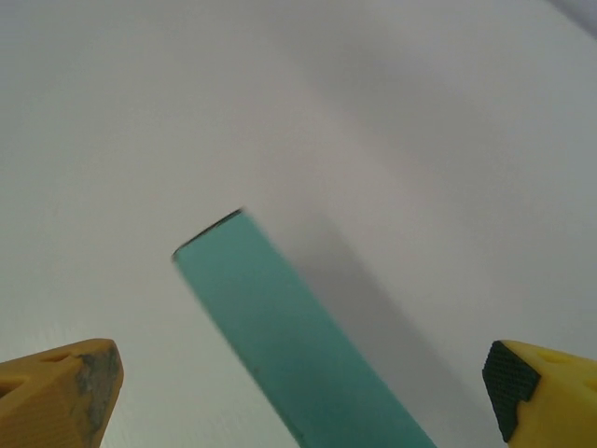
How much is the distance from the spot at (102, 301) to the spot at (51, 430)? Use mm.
Approx. 216 millimetres.
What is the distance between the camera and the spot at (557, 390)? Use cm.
Approx. 6.9 centimetres.
